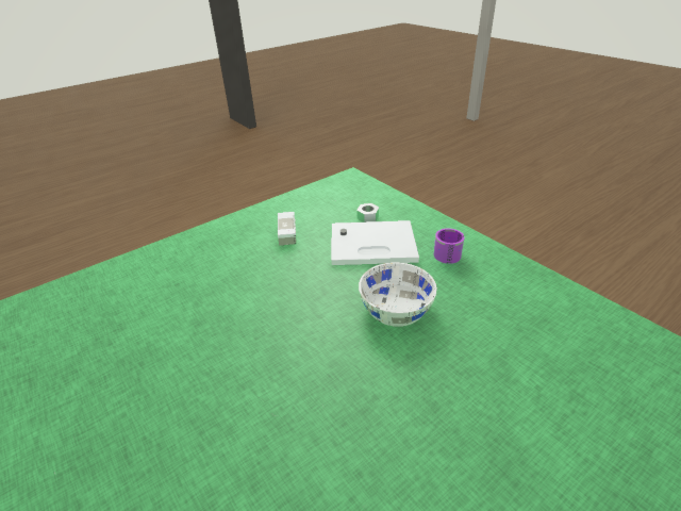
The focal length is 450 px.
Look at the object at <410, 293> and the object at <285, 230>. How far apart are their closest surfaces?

7.4 inches.

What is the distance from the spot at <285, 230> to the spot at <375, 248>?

6.6 inches.

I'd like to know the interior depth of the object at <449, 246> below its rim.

1.5 inches.

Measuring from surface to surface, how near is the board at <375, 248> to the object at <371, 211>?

0.6 inches.

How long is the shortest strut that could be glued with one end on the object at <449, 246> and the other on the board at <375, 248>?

1.1 inches.

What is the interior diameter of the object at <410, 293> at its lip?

4.3 inches.

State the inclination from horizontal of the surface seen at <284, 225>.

0°.

